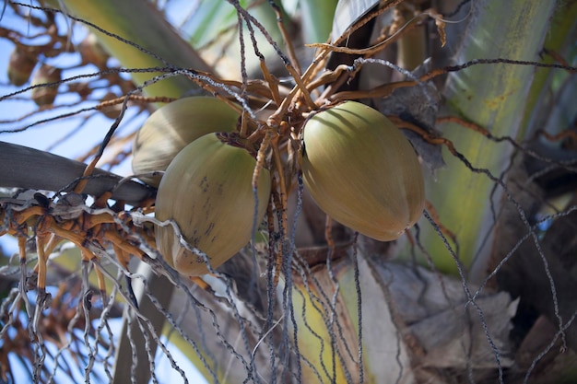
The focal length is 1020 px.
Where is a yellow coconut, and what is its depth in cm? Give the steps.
Pixel: (210, 203)
Opposite edges: (184, 273), (234, 134)
Apparent size = √((234 − 184)² + (273 − 134)²) = 148 px
Actual size ≈ 22.9 cm
Distance = focal length × actual size / apparent size = 1020 × 22.9 / 148 = 157.8 cm
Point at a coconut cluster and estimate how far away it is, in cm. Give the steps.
Pixel: (232, 199)
Opposite edges: (144, 180), (420, 171)
Apparent size = √((420 − 144)² + (180 − 171)²) = 276 px
Actual size ≈ 43.5 cm
Distance = focal length × actual size / apparent size = 1020 × 43.5 / 276 = 160.8 cm
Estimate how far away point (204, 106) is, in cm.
178.8
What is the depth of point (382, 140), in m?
1.595
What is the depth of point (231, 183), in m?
1.580
